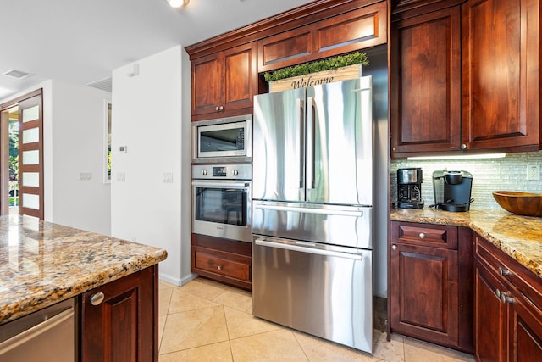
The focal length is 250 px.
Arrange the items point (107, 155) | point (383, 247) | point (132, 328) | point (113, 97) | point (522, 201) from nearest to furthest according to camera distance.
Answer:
point (132, 328)
point (522, 201)
point (383, 247)
point (113, 97)
point (107, 155)

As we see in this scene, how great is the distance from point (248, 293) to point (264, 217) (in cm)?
98

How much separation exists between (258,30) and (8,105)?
5.02 m

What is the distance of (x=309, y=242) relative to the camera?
1.78 metres

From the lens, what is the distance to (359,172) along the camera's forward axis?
1628 millimetres

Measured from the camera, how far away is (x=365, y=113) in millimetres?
1604

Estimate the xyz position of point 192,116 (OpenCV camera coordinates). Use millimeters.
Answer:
(-842, -692, 2666)

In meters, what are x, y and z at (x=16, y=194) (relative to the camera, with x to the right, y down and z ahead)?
(-4.68, 0.25, 4.57)

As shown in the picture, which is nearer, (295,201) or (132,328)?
(132,328)

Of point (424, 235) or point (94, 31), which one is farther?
point (94, 31)

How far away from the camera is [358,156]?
1624 mm

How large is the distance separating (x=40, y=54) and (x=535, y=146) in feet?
15.0

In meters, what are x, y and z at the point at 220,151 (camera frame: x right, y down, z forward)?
(-0.50, -0.29, 2.46)

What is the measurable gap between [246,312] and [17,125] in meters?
5.20

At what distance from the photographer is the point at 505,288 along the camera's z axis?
1.09m

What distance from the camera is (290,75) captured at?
6.81 ft

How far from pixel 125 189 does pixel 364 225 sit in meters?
2.83

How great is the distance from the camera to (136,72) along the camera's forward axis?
2.94 metres

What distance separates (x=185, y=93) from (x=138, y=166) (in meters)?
1.05

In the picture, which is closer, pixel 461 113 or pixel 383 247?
pixel 461 113

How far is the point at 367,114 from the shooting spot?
1600 millimetres

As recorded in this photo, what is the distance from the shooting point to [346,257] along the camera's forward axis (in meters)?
1.64

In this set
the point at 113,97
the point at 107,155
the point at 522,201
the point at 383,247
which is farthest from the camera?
the point at 107,155
